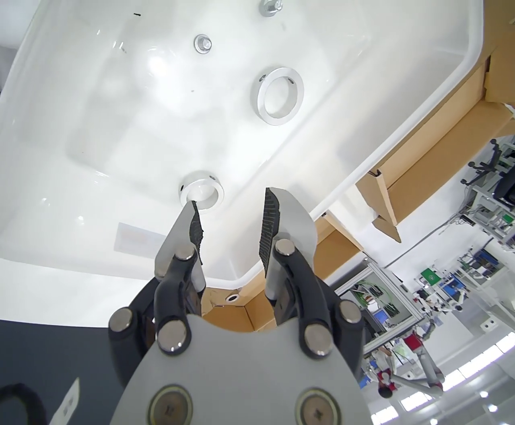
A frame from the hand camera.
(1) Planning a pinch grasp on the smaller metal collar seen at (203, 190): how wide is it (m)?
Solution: Maybe 0.048 m.
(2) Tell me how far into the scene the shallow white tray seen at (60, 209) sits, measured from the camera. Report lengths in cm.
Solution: 18.6 cm.
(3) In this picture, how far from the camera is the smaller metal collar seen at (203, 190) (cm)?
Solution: 23.1 cm from the camera.
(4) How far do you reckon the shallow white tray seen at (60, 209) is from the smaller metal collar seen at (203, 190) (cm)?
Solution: ~14.0 cm
